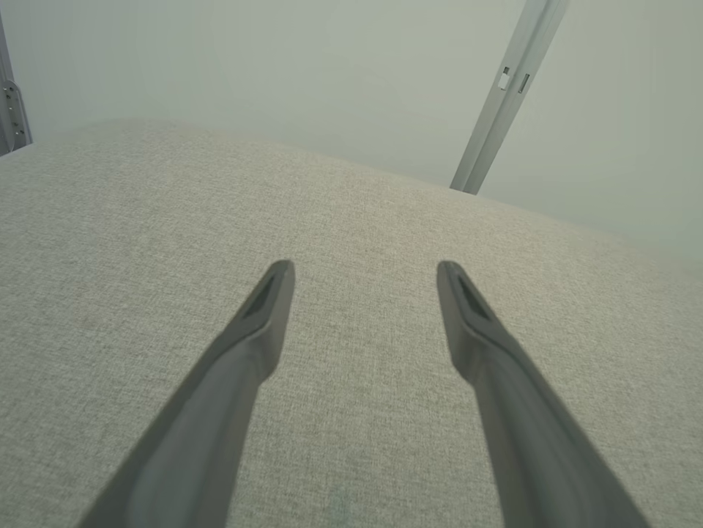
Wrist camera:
Point column 350, row 148 appears at a camera distance of 75 centimetres.
Judging by eye, the post at column 508, row 94 is 66 centimetres from the camera.
The camera's distance to the wall at column 325, row 67 comes out to 64 centimetres.
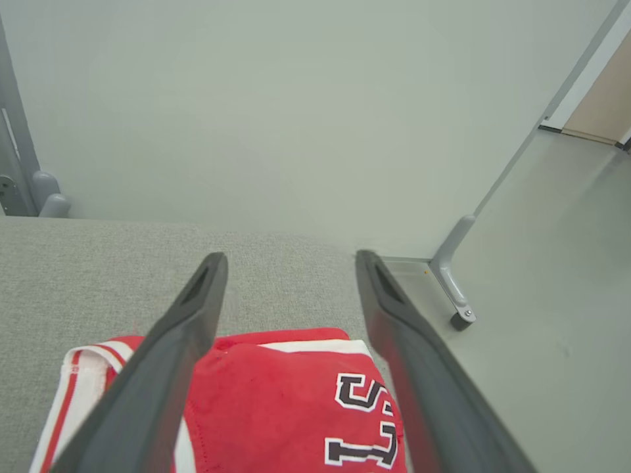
Point column 325, row 105 appears at a camera distance of 57 centimetres.
Judging by eye, the pale wall at column 267, row 98 is 54 centimetres from the camera.
The camera's distance to point column 39, row 196 comes out to 54 centimetres.
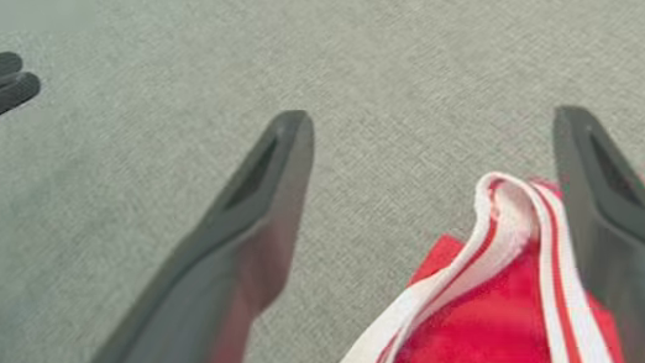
Point column 103, row 271 appears at a camera distance of 29 centimetres.
Judging by eye, point column 326, row 306 is 25 centimetres from the camera.
The camera's distance to point column 597, row 252 comes out to 8 centimetres.
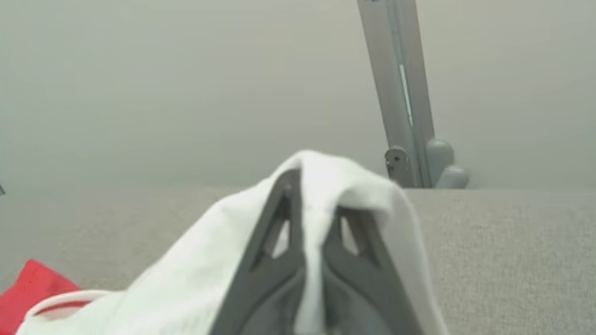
Point column 1, row 150 appears at a camera distance of 113 centimetres.
Judging by eye, point column 114, row 144 is 101 centimetres from the camera.
The camera's distance to point column 572, row 261 comes out to 40 centimetres.
